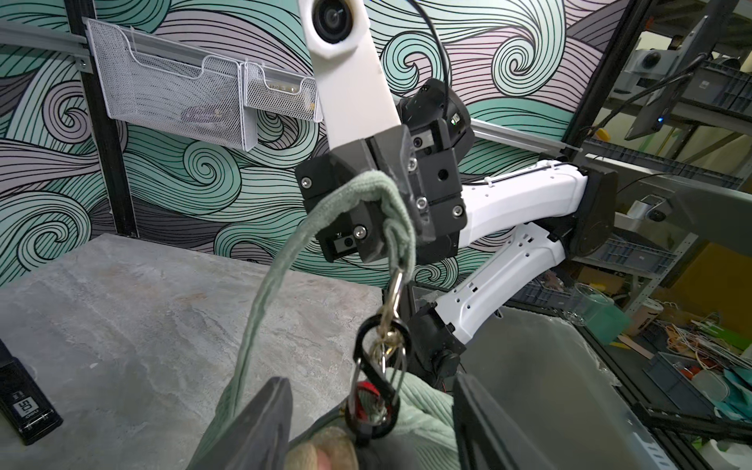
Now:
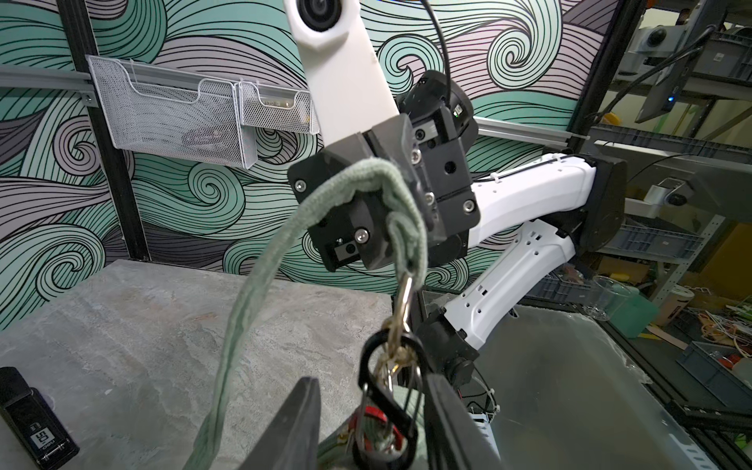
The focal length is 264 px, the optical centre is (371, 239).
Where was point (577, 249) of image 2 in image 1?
[567, 254]
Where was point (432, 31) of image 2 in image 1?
[441, 31]
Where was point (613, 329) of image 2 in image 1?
[589, 334]
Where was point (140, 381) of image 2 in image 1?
[126, 357]
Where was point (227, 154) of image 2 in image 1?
[227, 135]
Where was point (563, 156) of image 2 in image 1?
[557, 164]
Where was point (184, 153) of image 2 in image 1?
[182, 130]
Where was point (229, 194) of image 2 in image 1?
[225, 176]
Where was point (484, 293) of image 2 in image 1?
[474, 290]
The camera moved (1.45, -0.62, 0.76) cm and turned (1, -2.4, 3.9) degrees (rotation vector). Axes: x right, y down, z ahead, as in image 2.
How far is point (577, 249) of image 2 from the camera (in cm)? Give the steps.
Match in image 1: (567, 254)
Lens distortion: small
Corrected for the turn = (567, 254) rotated by (-1, 2.4, -3.9) degrees = (586, 245)
Shift in x = 586 - 577 = 9 px, too small to triangulate
Depth by eye ~ 36.6 cm
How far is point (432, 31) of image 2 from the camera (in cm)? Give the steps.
Match in image 1: (441, 31)
Lens distortion: small, but non-square pixels can throw off triangulation
Depth by eye ~ 50.0 cm
